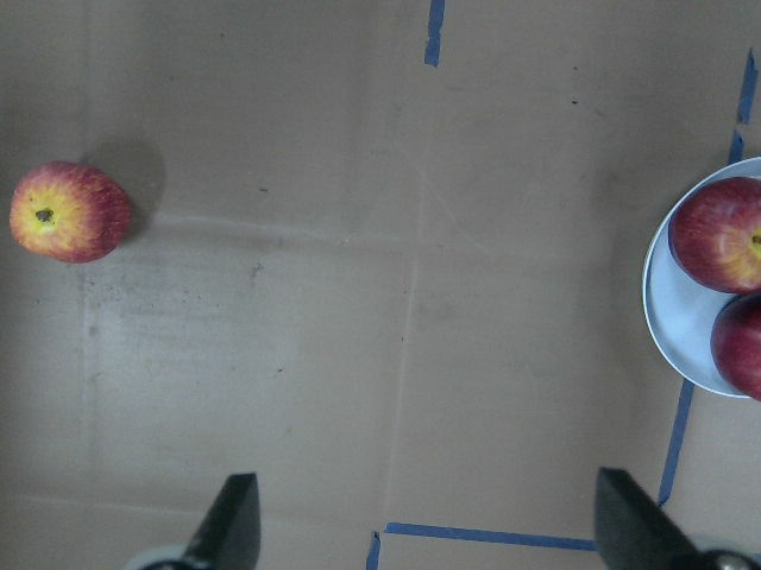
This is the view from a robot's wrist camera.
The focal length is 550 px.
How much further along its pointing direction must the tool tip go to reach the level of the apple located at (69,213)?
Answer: 20.9 centimetres
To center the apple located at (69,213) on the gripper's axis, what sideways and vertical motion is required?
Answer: 21.7 centimetres left; 8.2 centimetres up
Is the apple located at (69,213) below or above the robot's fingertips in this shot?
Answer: above
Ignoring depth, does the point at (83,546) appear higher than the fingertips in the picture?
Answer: no
